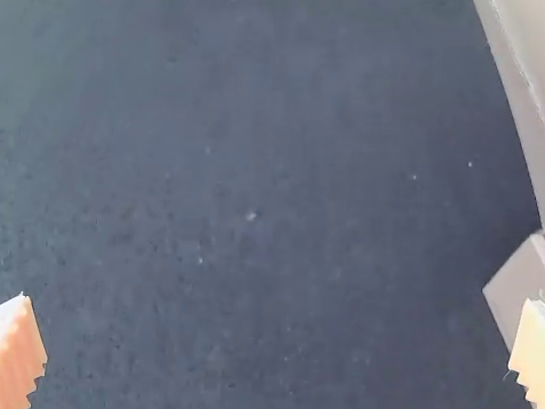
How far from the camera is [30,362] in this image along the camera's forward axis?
117mm

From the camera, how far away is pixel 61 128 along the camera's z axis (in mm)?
377

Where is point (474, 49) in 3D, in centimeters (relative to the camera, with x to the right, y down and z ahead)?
(13.2, -10.2, 38.4)

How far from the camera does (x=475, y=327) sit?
0.315 m

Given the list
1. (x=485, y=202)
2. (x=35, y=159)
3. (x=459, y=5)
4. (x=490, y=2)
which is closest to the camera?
(x=490, y=2)

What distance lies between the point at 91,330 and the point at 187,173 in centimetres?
10.5

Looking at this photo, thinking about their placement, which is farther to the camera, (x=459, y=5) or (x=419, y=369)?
(x=459, y=5)

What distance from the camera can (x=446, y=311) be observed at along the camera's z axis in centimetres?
31.9

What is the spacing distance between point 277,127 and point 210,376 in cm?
14.8

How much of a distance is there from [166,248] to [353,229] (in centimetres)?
10.3

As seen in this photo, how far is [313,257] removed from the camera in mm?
335

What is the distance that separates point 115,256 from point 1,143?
0.119m

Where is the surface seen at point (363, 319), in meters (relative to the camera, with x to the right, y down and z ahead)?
(0.047, 0.059, 0.320)

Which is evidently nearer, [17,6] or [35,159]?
[35,159]

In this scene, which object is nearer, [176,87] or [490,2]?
[490,2]

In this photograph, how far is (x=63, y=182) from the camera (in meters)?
0.362

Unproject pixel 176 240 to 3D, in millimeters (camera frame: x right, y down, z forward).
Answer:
(-53, 20, 343)

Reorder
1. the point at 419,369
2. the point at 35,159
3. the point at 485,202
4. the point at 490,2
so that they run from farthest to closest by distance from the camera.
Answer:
the point at 35,159 > the point at 485,202 > the point at 419,369 > the point at 490,2

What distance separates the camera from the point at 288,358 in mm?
315

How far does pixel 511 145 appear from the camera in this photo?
35.6 cm

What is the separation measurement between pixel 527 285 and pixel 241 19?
0.249 metres

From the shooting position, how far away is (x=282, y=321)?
322 millimetres

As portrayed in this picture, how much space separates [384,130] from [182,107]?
0.399ft
